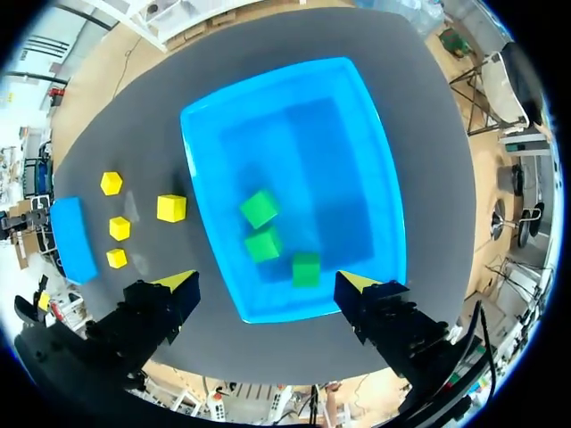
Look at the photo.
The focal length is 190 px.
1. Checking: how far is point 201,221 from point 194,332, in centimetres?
Close to 22.9 cm.
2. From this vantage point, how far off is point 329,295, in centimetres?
Around 17.2 cm.
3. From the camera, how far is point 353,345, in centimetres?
Point 353,345 sits about 23.7 cm away.
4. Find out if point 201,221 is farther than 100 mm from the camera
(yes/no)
Yes.
